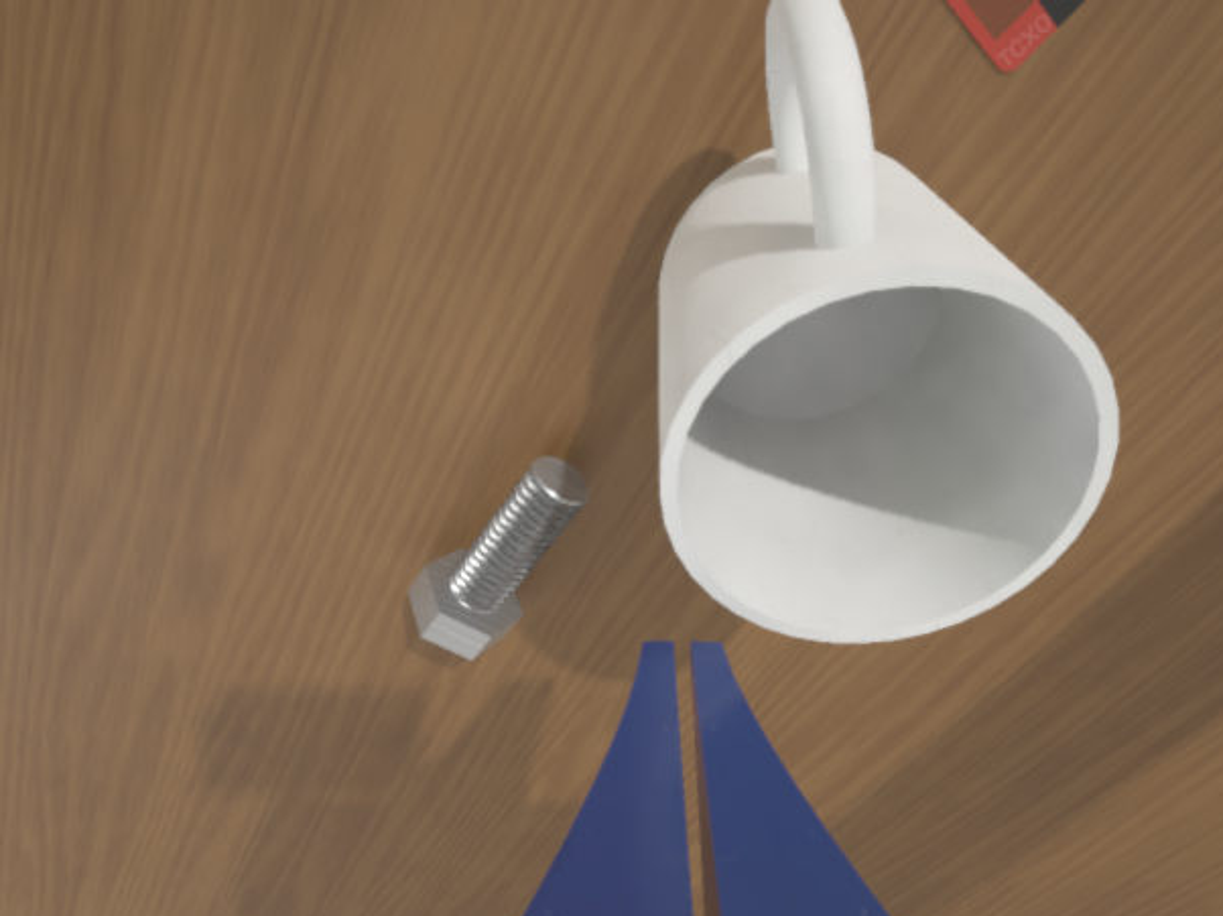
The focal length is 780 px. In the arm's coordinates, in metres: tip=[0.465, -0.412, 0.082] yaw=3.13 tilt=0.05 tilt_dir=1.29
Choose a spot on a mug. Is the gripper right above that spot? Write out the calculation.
Mug: pixel (866, 399)
Where the gripper would land: (673, 427)
Gap right in the image: about 0.055 m
Gap up in the image: about 0.014 m
Image right, in the arm's axes = (cos(yaw), sin(yaw)) = (cos(3.13), sin(3.13)) = (-1.000, 0.012)
Image up, in the arm's axes = (-sin(yaw), cos(yaw)) = (-0.012, -1.000)
Move = gap right * image right + gap up * image up = 0.055 * (-1.000, 0.012) + 0.014 * (-0.012, -1.000) = (-0.055, -0.013) m
Target = tip + move = (0.465, -0.412) + (-0.055, -0.013) = (0.410, -0.425) m
Length of the move = sqrt((-0.055)^2 + (-0.013)^2) = 0.057 m
Lined up (within 0.02 m)? 0.057 >= 0.02, so no
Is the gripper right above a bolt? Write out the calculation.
Bolt: pixel (496, 561)
Where the gripper would land: (673, 427)
Gap right in the image: about -0.053 m
Gap up in the image: about -0.035 m
Image right, in the arm's axes = (cos(yaw), sin(yaw)) = (cos(3.13), sin(3.13)) = (-1.000, 0.012)
Image up, in the arm's axes = (-sin(yaw), cos(yaw)) = (-0.012, -1.000)
Move = gap right * image right + gap up * image up = -0.053 * (-1.000, 0.012) + (-0.035) * (-0.012, -1.000) = (0.053, 0.034) m
Target = tip + move = (0.465, -0.412) + (0.053, 0.034) = (0.518, -0.378) m
Length of the move = sqrt(0.053^2 + 0.034^2) = 0.063 m
Lined up (within 0.02 m)? 0.063 >= 0.02, so no
